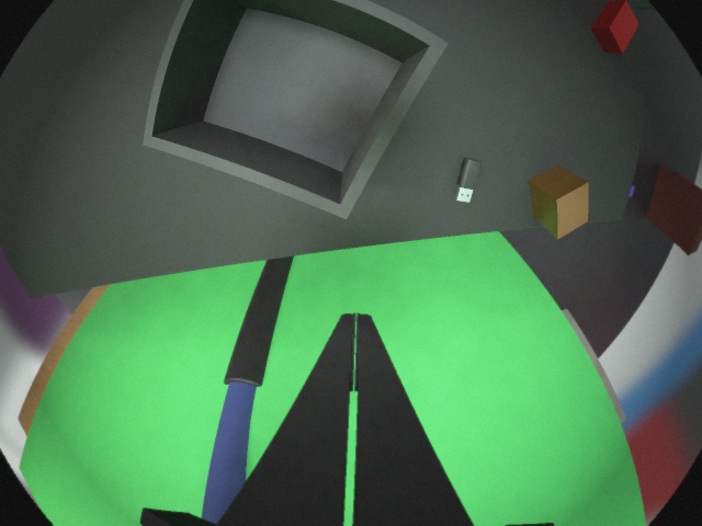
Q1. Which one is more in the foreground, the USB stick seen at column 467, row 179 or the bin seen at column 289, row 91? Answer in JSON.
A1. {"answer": "bin"}

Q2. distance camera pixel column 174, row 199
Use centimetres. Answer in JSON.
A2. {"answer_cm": 17.8}

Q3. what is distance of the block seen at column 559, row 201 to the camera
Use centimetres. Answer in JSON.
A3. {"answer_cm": 13.9}

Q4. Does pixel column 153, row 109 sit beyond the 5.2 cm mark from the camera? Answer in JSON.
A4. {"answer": true}

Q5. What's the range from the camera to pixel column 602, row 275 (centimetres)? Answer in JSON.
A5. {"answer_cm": 152.8}

